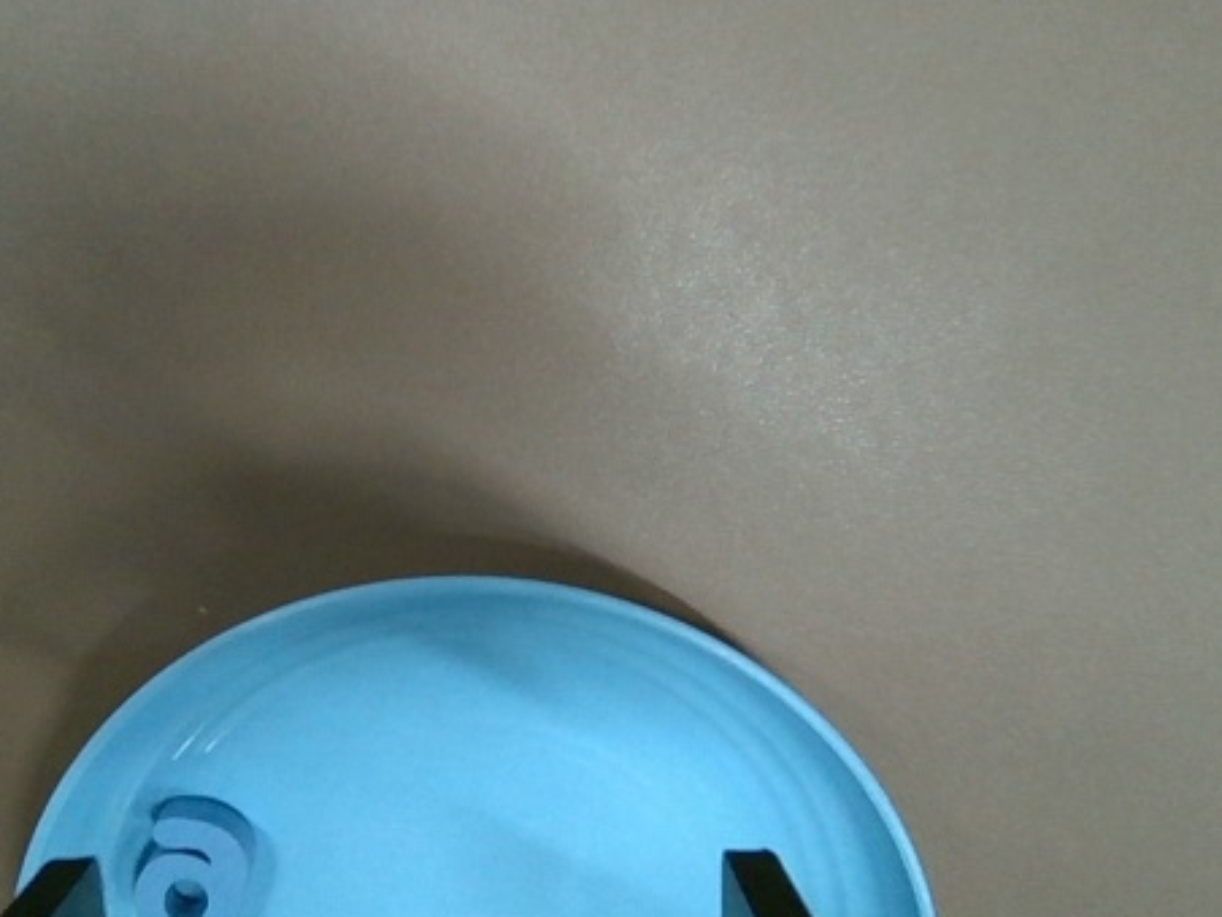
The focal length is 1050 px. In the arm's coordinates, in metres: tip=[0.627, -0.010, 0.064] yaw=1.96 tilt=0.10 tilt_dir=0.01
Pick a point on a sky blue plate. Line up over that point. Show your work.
Sky blue plate: pixel (533, 753)
Going straight down, the gripper lands at: (442, 703)
Gap right in the picture ≈ 0.020 m
Gap up in the picture ≈ -0.012 m
Picture right, in the arm's axes = (cos(yaw), sin(yaw)) = (cos(1.96), sin(1.96)) = (-0.379, 0.925)
Picture up, in the arm's axes = (-sin(yaw), cos(yaw)) = (-0.925, -0.379)
Move = gap right * picture right + gap up * picture up = 0.020 * (-0.379, 0.925) + (-0.012) * (-0.925, -0.379) = (0.004, 0.023) m
Target = tip + move = (0.627, -0.010) + (0.004, 0.023) = (0.631, 0.013) m
Distance to move = sqrt(0.004^2 + 0.023^2) = 0.023 m
Lined up already (within 0.02 m)? 0.023 >= 0.02, so no
